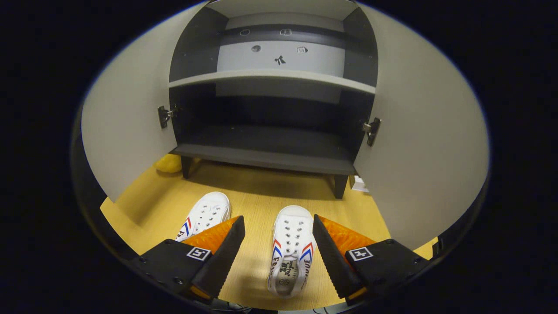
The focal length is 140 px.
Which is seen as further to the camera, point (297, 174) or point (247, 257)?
point (297, 174)

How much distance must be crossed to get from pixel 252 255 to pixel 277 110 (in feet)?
1.656

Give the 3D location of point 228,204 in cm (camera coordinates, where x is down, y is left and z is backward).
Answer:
(10.8, 11.2, -27.3)

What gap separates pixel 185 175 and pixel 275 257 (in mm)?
361

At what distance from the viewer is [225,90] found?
0.444m

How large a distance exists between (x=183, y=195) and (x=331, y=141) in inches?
17.80

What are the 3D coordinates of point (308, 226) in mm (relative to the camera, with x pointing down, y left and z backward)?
(130, -49, -214)

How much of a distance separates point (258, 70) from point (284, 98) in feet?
0.991

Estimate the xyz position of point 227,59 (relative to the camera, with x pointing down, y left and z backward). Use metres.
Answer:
(-0.437, 0.204, -0.370)

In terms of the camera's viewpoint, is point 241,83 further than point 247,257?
Yes

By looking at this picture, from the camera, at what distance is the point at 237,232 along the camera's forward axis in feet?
0.385

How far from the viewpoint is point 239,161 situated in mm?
272

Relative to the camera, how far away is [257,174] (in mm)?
410

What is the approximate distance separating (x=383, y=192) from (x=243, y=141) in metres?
0.330

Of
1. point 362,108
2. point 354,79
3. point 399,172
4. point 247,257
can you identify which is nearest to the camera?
point 399,172

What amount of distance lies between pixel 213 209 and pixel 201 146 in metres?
0.176

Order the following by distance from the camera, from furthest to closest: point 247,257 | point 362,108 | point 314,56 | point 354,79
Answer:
point 314,56, point 354,79, point 362,108, point 247,257

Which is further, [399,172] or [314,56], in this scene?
[314,56]

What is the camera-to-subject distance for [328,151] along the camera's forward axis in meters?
0.331

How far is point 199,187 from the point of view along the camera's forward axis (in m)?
0.335

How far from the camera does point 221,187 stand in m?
0.346

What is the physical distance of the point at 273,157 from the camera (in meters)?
0.288

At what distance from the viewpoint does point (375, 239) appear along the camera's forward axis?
22.0 cm
